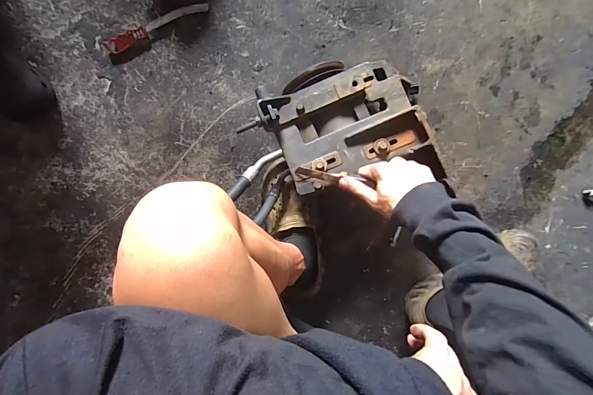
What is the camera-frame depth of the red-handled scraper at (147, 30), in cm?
68.8
